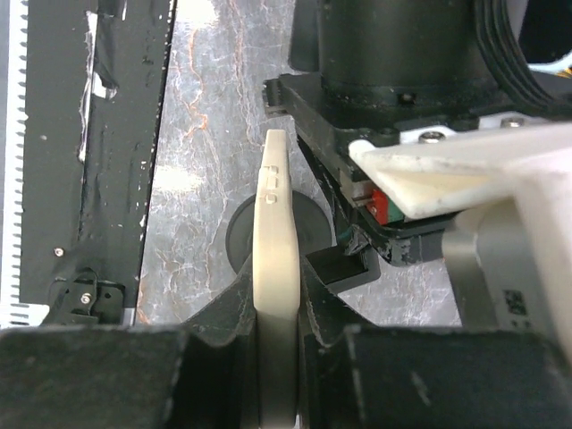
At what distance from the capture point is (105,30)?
30.5 centimetres

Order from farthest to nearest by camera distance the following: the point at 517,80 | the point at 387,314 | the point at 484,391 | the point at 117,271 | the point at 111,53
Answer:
the point at 387,314 > the point at 117,271 > the point at 111,53 > the point at 517,80 > the point at 484,391

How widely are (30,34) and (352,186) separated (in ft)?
1.149

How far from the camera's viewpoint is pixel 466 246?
0.175 ft

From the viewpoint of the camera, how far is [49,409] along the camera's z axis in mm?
30

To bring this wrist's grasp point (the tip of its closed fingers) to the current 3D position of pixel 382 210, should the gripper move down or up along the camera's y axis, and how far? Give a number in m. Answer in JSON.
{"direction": "up", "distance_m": 0.022}

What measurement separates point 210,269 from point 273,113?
265 millimetres

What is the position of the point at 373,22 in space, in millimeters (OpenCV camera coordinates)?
(22, -48, 86)

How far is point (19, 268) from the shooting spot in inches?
13.57

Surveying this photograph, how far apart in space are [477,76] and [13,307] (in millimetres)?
440

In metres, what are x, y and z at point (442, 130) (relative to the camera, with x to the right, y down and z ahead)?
(0.036, -0.019, 0.078)

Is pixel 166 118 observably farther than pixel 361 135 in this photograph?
Yes

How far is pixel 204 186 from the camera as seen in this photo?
13.96 inches

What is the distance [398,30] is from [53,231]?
365 mm

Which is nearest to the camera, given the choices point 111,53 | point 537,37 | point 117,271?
point 537,37

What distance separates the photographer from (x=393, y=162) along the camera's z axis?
0.215 feet

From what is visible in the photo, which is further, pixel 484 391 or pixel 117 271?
pixel 117 271

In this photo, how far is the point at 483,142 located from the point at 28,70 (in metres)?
0.373

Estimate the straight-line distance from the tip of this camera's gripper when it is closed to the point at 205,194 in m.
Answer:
0.226

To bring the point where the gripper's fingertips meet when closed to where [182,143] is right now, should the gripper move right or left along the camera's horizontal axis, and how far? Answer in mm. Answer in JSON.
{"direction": "left", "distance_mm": 97}

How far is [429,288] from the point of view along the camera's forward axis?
42.6 cm

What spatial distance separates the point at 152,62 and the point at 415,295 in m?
0.384

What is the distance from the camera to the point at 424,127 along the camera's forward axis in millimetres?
80

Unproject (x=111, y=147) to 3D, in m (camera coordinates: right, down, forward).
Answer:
(-0.165, -0.064, 0.331)

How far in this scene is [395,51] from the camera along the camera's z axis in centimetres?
8.7

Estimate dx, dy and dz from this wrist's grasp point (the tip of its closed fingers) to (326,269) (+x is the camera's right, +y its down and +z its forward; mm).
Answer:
(25, 9, 44)

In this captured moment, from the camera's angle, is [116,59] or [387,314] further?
[387,314]
